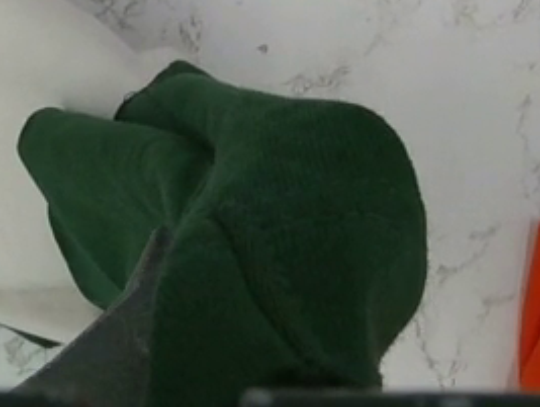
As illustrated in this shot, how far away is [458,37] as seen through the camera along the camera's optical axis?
423 millimetres

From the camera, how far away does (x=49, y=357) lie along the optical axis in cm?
38.0

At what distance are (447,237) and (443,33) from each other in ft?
0.353

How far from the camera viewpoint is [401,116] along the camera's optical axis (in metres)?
0.415

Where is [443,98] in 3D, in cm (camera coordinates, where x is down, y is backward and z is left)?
(-5.5, -41.8, -9.0)

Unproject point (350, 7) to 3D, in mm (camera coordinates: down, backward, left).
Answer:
(-104, -417, -43)

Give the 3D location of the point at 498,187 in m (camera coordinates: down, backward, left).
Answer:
(-0.009, -0.417, -0.117)

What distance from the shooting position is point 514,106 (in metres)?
0.423

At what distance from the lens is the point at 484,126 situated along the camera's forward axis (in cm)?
42.0

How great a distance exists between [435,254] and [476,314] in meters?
0.036

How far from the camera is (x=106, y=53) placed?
315 mm

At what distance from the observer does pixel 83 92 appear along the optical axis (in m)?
0.311

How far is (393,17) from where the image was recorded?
16.53 inches

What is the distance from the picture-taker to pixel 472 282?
0.411 metres

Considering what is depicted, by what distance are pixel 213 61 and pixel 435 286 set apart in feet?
0.523

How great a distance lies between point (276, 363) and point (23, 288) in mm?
277
